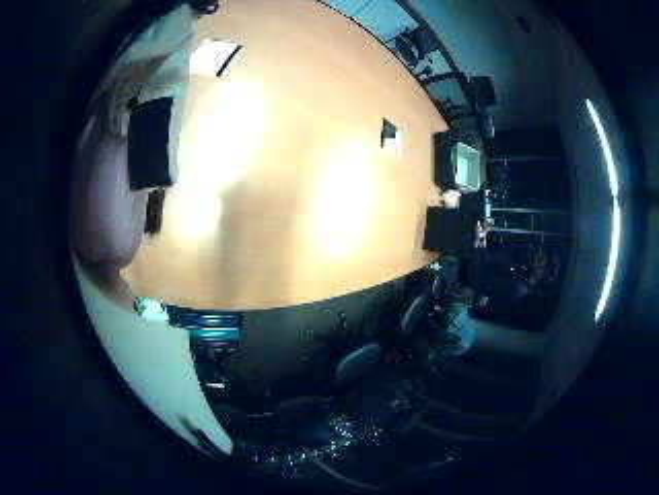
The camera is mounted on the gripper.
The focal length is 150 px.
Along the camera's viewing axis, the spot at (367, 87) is 56.7 cm out.
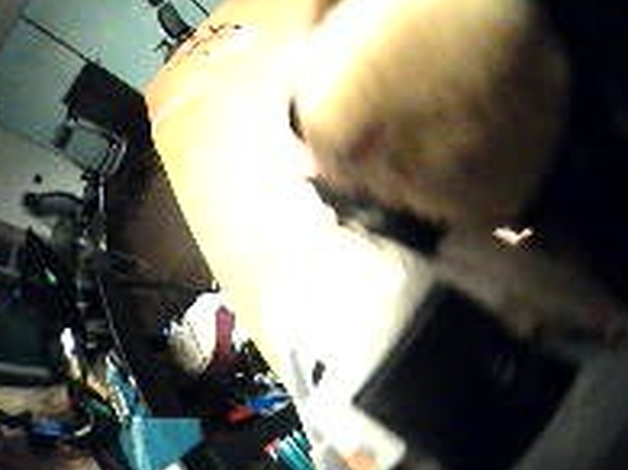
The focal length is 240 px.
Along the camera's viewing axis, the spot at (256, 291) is 51.0 cm out.
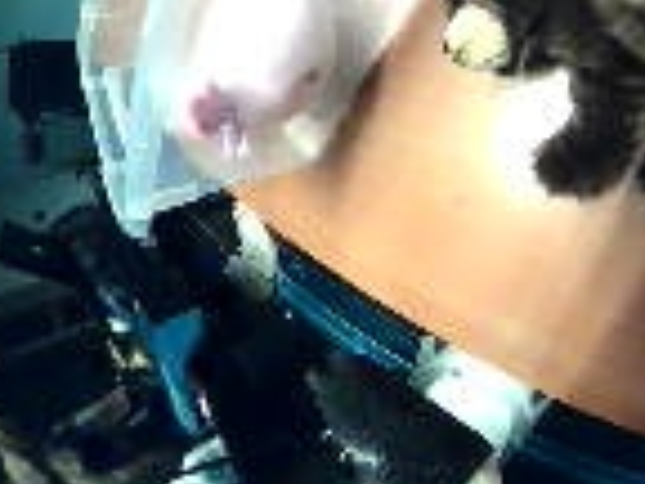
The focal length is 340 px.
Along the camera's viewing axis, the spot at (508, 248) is 21.3 cm out.
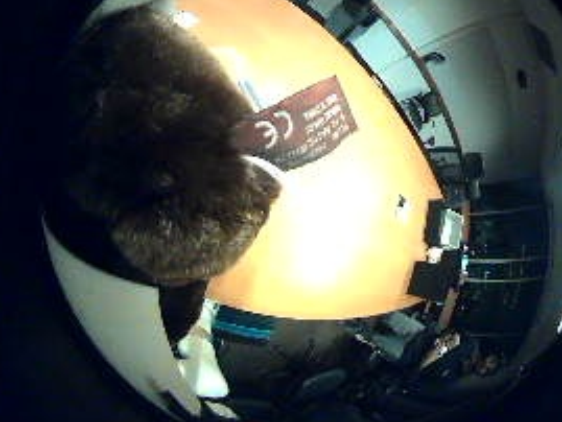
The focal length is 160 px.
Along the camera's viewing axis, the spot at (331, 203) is 59.7 cm out.
